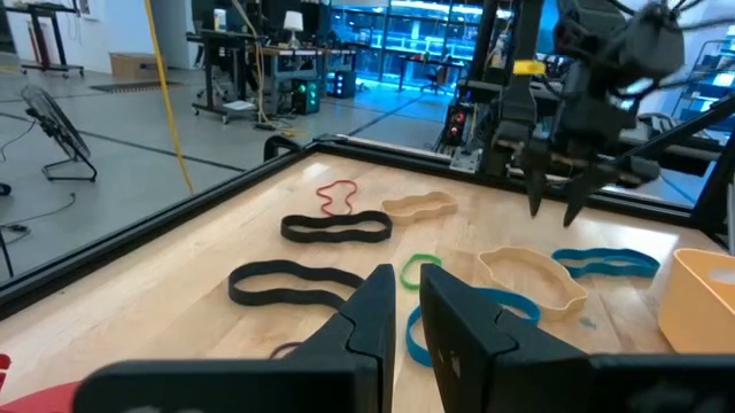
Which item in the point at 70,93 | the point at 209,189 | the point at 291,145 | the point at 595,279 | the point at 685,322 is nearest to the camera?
the point at 685,322

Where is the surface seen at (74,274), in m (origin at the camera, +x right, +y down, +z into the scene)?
(-0.270, 0.059, 0.335)

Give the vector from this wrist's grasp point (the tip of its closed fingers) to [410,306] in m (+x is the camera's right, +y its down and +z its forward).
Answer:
(0.028, 0.073, 0.247)

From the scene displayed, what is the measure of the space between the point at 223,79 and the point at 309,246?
16.304 feet

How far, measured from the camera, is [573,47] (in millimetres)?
432

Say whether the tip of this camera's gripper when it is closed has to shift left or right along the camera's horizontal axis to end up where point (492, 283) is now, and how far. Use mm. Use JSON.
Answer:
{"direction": "right", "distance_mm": 122}

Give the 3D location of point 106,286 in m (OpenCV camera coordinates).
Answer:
(-0.238, 0.068, 0.332)

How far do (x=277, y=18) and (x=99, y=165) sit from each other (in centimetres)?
267.7

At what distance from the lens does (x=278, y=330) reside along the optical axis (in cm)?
30.8

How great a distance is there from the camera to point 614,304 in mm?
399

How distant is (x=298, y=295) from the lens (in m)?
0.344

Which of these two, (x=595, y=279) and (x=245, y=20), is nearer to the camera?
(x=595, y=279)

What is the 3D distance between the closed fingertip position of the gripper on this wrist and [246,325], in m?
0.242

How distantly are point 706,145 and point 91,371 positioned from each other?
1.248 metres

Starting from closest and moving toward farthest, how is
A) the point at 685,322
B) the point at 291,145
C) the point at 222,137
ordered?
the point at 685,322 < the point at 291,145 < the point at 222,137

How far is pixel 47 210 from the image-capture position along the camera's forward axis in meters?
2.032

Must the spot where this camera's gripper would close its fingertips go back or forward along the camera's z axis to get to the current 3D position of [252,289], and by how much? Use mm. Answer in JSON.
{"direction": "forward", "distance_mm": 244}

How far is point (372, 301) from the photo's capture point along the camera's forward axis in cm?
8.0

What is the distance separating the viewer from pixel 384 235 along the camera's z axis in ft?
1.543

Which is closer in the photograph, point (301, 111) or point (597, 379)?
point (597, 379)

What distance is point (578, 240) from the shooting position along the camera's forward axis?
0.539 meters

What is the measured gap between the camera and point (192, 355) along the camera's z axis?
0.275 metres

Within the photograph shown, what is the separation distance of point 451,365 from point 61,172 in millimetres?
3217

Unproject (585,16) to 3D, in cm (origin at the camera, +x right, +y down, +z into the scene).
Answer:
(25.3, -22.9, 43.3)

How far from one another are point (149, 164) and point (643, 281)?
3.134 meters

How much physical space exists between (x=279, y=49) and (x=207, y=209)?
4283mm

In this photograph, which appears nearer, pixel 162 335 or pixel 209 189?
pixel 162 335
